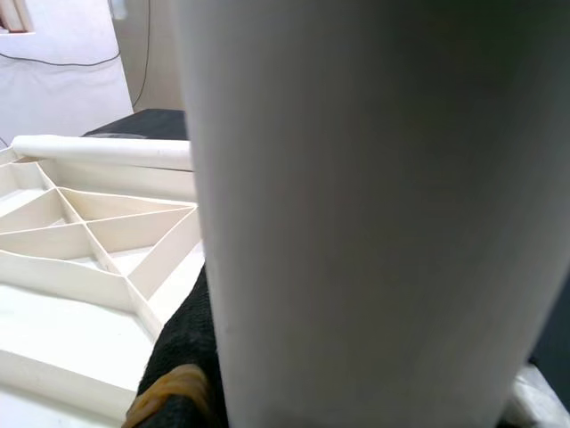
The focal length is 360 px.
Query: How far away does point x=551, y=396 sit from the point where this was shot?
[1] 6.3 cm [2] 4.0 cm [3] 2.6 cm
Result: 1
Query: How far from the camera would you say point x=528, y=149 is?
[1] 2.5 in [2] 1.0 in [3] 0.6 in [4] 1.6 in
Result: 4
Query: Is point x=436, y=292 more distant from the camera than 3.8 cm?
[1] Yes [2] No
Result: 1
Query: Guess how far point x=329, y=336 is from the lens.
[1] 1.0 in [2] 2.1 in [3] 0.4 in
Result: 2
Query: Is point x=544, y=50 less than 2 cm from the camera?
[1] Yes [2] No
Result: 2
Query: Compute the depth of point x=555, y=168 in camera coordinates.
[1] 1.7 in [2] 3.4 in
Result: 1
